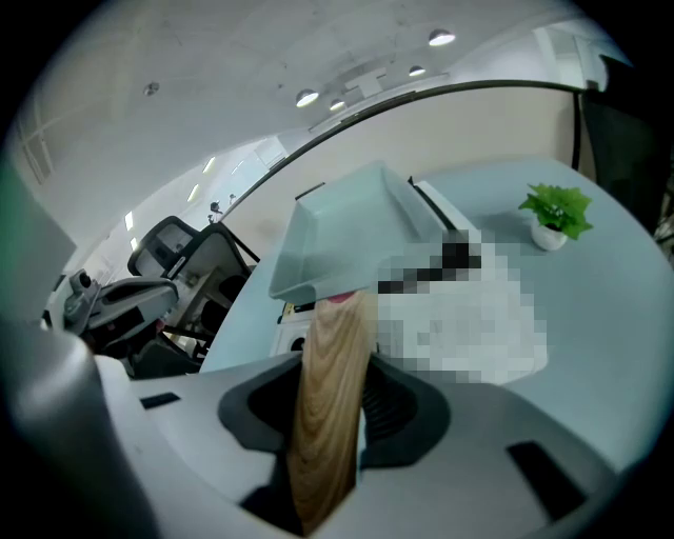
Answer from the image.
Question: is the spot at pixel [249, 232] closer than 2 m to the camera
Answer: yes

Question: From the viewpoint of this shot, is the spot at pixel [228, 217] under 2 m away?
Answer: yes

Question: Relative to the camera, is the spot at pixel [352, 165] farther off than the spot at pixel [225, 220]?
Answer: no

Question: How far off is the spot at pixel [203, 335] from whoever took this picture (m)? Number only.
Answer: 0.583

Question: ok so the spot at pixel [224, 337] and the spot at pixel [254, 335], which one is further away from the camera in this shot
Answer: spot at pixel [224, 337]

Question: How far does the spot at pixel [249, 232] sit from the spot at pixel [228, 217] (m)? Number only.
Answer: 0.161

